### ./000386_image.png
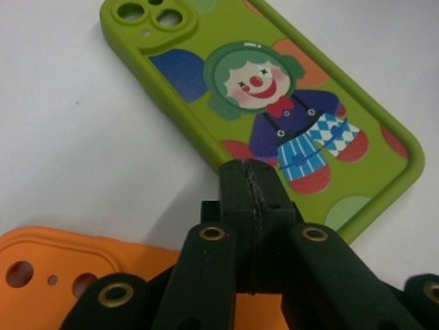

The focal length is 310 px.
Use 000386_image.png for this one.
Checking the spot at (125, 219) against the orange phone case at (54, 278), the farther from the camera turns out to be the spot at (125, 219).
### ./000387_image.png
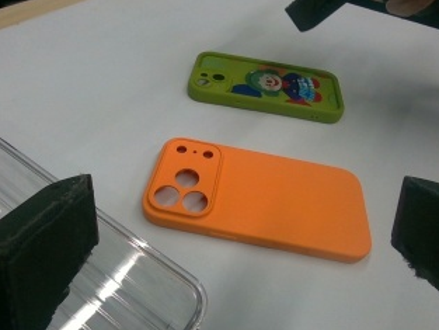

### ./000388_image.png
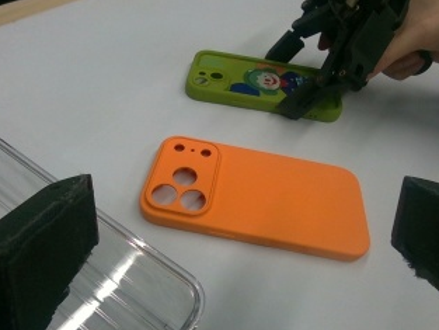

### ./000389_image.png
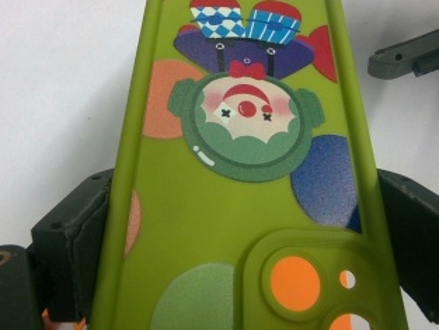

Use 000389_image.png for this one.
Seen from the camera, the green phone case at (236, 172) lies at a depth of 8.0 centimetres.
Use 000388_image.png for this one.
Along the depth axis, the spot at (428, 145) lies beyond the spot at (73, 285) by 12.0 centimetres.
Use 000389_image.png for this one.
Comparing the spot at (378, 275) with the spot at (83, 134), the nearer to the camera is the spot at (378, 275).
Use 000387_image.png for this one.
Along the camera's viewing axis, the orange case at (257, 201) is 21.0 centimetres out.
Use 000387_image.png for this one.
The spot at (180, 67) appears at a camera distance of 32.8 centimetres.
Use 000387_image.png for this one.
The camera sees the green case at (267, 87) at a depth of 30.3 centimetres.
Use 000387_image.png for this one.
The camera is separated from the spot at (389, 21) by 47.5 centimetres.
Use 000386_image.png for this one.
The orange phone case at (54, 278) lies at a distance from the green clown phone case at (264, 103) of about 10.2 centimetres.
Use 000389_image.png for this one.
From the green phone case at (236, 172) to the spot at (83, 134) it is 13.6 centimetres.
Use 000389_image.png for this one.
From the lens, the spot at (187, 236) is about 7.3 centimetres away.
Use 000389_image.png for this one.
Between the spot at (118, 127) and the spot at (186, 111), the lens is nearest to the spot at (186, 111).
